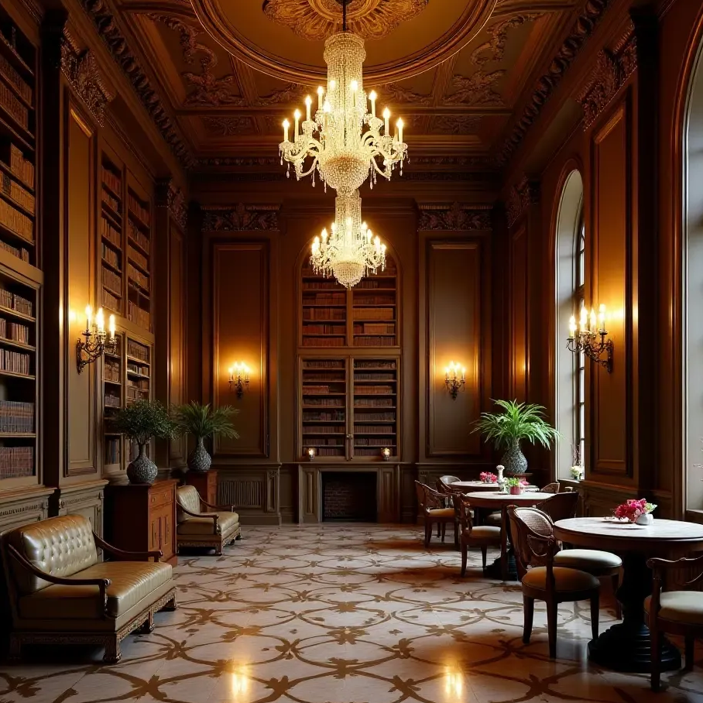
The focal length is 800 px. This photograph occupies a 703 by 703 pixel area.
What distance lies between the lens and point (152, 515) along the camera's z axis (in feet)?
26.8

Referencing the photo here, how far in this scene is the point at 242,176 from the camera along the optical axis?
42.6ft

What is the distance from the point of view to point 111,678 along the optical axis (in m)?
4.96

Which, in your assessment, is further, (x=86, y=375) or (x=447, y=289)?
(x=447, y=289)

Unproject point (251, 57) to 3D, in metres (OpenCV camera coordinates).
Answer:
(-1.14, -3.35, 9.12)

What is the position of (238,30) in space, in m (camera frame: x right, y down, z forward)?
(-1.21, -3.44, 8.57)

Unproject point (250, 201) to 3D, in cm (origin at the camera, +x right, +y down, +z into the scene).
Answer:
(-164, -243, 1300)

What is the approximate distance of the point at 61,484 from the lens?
674 cm

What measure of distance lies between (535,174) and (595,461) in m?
4.80

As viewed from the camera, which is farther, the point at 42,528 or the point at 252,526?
the point at 252,526

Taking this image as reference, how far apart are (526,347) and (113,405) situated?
222 inches

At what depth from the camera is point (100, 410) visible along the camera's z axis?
8125 mm

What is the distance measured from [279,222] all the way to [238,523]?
4.98 m

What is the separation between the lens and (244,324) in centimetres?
1300

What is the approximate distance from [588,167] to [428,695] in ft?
19.8

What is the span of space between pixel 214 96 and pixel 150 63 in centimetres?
149

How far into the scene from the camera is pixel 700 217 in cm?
643

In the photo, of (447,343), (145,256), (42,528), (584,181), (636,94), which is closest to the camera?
(42,528)

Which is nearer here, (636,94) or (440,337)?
(636,94)

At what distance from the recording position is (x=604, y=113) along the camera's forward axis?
809cm

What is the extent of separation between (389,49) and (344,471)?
667 centimetres

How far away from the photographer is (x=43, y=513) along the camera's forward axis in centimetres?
647

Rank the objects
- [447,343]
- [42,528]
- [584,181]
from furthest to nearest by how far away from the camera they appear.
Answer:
[447,343], [584,181], [42,528]
